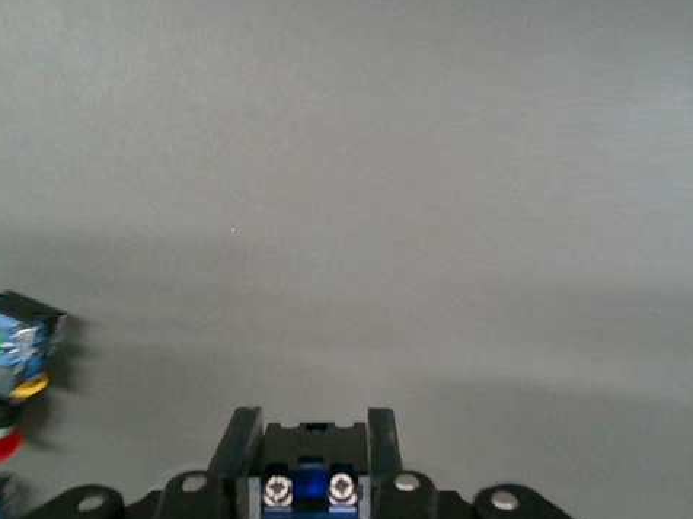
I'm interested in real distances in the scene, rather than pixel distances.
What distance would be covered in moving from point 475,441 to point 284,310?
4.65 inches

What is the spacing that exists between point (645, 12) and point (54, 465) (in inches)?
14.57

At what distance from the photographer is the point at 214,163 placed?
0.269 metres

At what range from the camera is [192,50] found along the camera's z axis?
0.260 m

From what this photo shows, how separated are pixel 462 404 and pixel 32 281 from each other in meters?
0.227

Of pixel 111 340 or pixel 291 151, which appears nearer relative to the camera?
pixel 291 151

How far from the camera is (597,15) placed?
0.821ft

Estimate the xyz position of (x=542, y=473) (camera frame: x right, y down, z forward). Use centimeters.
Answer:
(10.1, 11.0, 29.1)

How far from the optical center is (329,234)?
27.3cm

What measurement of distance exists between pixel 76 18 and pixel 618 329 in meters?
0.300

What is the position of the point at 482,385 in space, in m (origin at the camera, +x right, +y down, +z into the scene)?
(0.068, 0.063, 0.284)

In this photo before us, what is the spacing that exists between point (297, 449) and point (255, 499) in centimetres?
1.5

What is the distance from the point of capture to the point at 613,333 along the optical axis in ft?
0.907

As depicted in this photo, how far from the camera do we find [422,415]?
0.943 feet

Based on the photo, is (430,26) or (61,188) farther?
(61,188)

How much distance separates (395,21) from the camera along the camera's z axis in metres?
0.254

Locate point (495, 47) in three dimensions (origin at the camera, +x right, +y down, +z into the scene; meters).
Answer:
(0.068, -0.097, 0.254)

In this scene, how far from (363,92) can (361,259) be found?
79mm

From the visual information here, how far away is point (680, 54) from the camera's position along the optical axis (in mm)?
252

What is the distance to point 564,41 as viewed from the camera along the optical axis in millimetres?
253

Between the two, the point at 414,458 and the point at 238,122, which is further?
the point at 414,458
